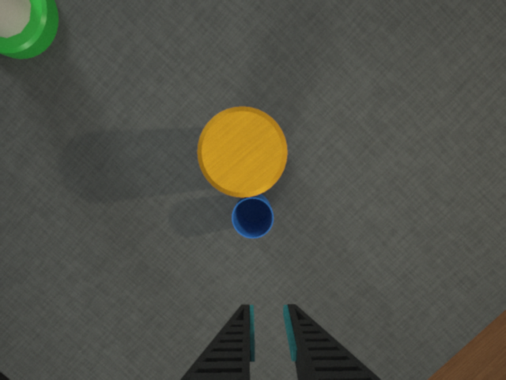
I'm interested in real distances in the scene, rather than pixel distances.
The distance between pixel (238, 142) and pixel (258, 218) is 14.5 cm.
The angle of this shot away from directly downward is 6 deg.
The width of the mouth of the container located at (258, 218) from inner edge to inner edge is 3.8 cm.
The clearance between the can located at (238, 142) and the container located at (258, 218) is 0.8 cm.
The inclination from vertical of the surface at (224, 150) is 90 deg.
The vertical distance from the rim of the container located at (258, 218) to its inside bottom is 5.9 cm.
